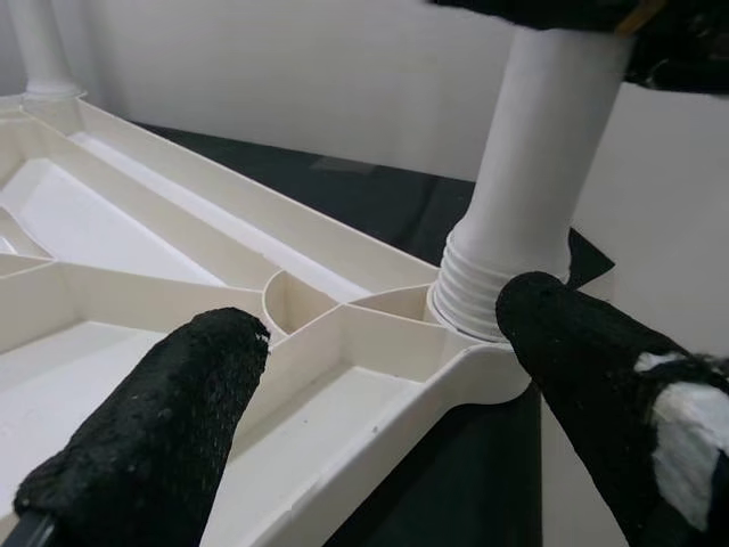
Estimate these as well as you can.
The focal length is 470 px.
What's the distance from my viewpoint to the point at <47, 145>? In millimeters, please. about 409 millimeters
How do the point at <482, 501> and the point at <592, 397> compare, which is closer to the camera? the point at <592, 397>
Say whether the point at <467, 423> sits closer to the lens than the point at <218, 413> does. no
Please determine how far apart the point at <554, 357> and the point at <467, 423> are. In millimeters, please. about 139 millimeters
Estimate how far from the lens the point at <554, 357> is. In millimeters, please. about 83 millimeters
